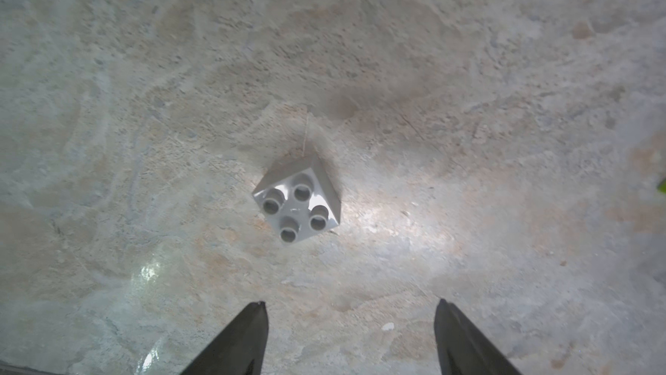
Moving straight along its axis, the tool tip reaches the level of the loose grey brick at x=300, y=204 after 3.4 cm.
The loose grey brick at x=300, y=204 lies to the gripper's left.
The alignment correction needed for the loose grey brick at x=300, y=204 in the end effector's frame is 2.4 cm left and 2.2 cm up.
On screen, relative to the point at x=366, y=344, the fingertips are higher.
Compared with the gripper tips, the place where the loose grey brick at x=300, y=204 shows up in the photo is higher.
